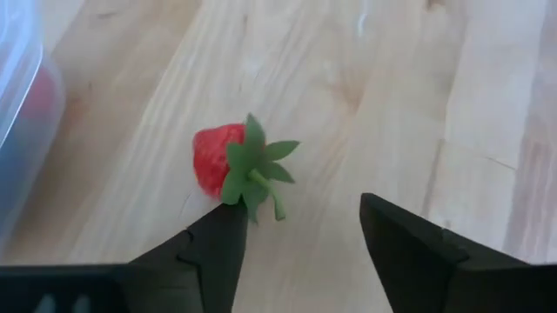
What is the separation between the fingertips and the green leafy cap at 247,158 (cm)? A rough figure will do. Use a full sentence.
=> From the fingertips, the distance to the green leafy cap at 247,158 comes to 3 centimeters.
